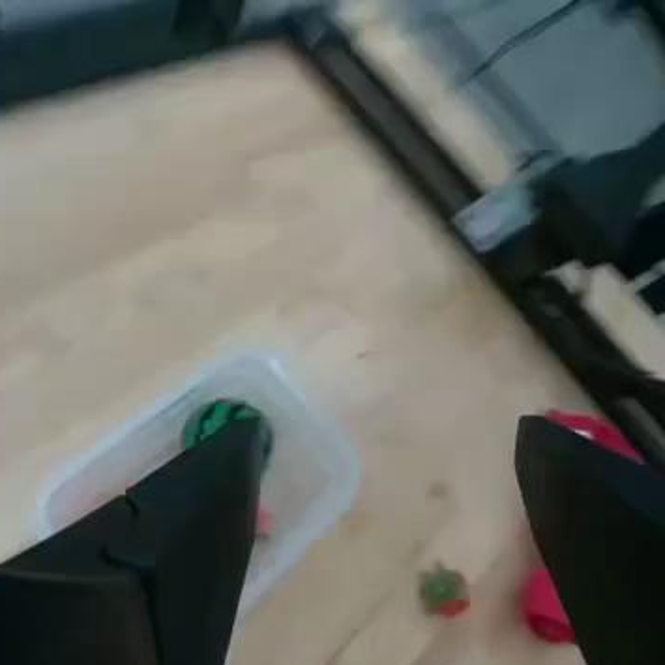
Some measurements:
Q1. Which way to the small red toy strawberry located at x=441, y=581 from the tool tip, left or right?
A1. right

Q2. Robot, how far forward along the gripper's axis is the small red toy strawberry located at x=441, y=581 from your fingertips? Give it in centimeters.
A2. 27.0 cm

